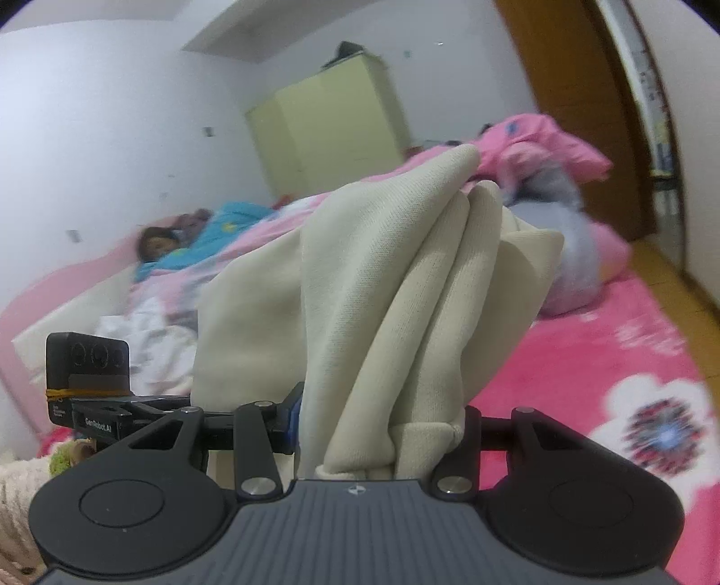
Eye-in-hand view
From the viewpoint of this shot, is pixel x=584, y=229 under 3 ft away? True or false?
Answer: true
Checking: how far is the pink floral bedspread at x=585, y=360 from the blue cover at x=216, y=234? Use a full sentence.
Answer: The distance separating the pink floral bedspread at x=585, y=360 and the blue cover at x=216, y=234 is roughly 4.5 ft.
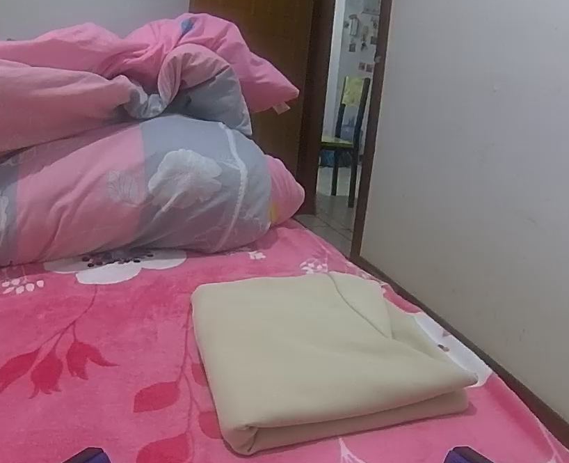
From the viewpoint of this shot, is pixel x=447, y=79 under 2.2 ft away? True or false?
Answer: false
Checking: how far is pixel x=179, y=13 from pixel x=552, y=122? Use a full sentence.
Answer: The distance separating pixel x=179, y=13 and pixel x=552, y=122 is roughly 6.2 ft.
